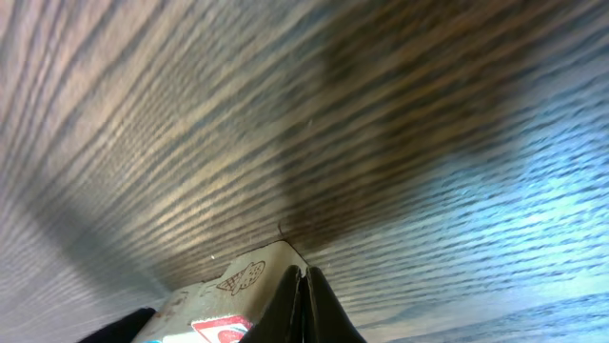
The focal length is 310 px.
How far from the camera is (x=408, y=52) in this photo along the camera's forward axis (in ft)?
0.214

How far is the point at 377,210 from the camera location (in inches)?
3.50

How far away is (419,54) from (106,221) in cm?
15.4

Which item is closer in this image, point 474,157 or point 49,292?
point 474,157

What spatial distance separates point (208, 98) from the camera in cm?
9.0

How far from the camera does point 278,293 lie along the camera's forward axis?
7.3 cm

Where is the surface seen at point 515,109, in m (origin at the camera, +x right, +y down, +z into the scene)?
(0.044, -0.013, 0.064)

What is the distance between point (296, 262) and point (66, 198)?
0.404ft

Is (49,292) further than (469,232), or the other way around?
(49,292)

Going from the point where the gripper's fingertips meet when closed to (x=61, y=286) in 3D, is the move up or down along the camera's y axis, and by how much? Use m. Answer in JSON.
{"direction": "down", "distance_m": 0.049}

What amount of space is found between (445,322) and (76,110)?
15.1 centimetres

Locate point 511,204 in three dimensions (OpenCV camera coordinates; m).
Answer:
(0.051, 0.008, 0.074)

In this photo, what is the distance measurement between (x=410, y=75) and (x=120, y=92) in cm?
9.0

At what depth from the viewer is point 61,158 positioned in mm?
134

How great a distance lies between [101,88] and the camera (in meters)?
0.103

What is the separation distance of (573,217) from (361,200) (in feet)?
0.162

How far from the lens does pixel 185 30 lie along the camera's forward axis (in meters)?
0.081

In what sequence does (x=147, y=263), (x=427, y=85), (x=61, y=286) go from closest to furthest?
(x=427, y=85)
(x=147, y=263)
(x=61, y=286)

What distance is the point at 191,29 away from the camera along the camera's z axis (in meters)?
0.080

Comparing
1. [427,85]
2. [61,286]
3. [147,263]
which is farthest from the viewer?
[61,286]

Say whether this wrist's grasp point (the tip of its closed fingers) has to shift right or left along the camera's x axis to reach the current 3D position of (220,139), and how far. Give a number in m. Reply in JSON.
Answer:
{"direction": "left", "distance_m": 0.025}

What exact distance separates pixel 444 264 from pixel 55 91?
0.146 meters

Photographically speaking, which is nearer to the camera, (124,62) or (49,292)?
(124,62)

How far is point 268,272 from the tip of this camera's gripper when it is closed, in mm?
13

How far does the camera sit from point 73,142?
12.4cm

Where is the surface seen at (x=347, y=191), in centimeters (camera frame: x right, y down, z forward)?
(1.3, 0.6, 8.9)

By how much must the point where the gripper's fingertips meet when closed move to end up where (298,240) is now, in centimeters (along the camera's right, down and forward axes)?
(-0.1, -1.0, 1.3)
